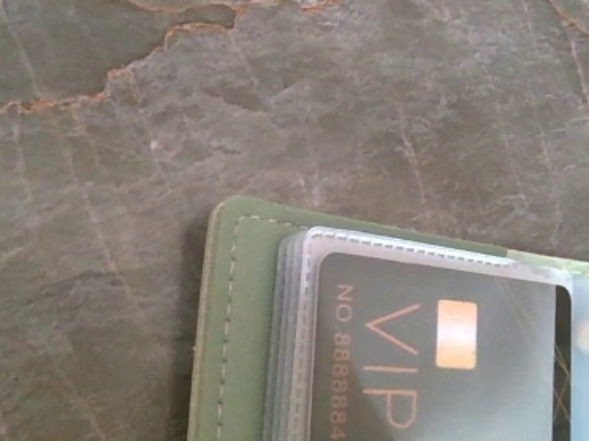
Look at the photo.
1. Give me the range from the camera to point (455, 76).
approximately 5 in
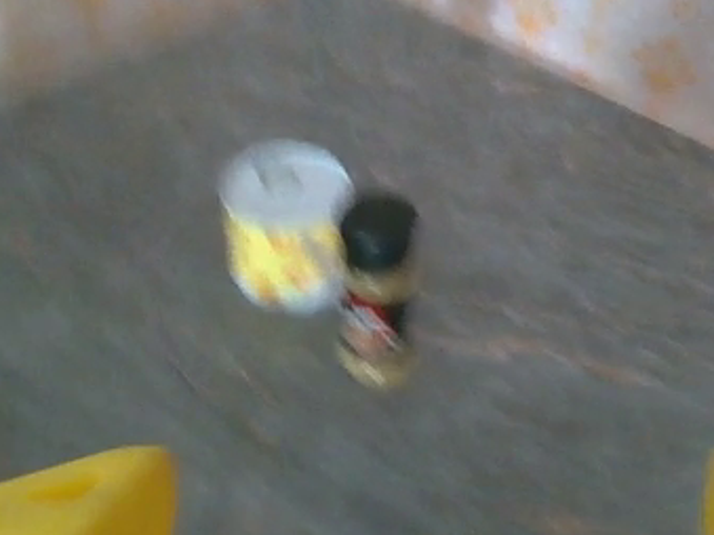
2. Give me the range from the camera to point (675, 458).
approximately 17 in
